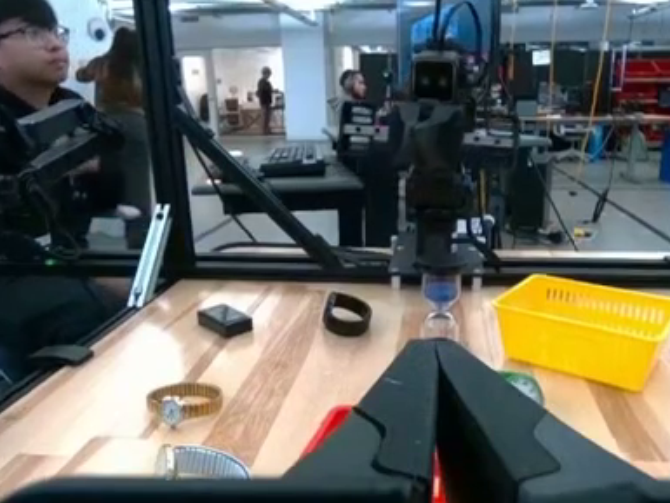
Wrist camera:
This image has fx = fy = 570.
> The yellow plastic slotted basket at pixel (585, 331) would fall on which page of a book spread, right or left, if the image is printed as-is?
Right.
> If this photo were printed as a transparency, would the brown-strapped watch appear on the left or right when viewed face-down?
Right.
